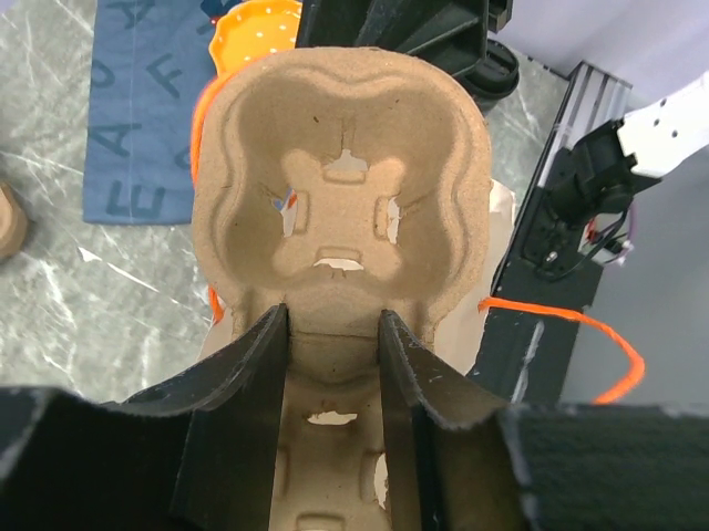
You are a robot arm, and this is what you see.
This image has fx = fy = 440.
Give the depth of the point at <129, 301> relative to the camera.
About 18.0 inches.
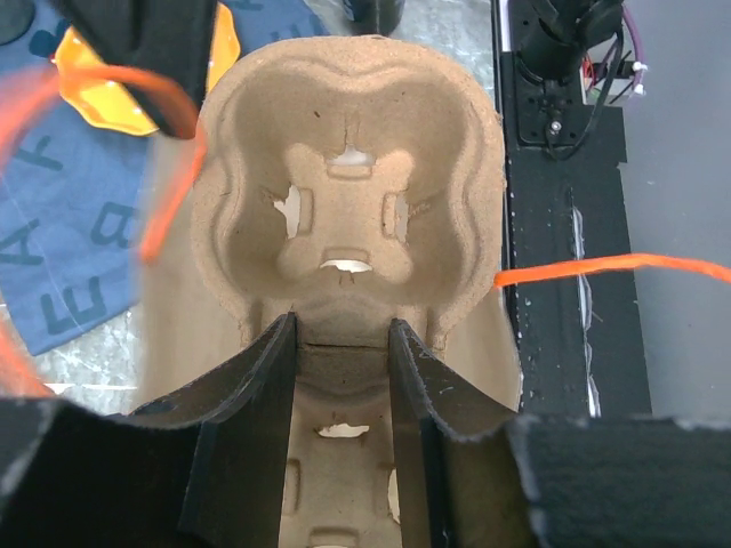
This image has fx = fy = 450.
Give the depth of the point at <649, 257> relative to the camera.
About 17.0 inches.
